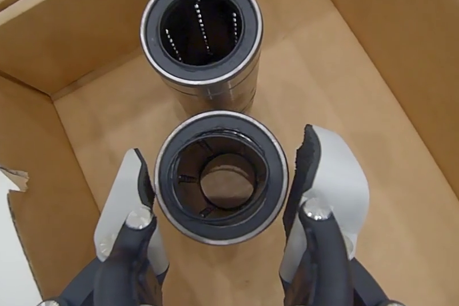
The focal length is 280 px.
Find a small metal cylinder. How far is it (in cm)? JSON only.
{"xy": [202, 24], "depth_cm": 12.9}
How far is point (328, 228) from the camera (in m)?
0.080
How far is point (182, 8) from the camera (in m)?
0.120
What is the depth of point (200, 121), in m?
0.107
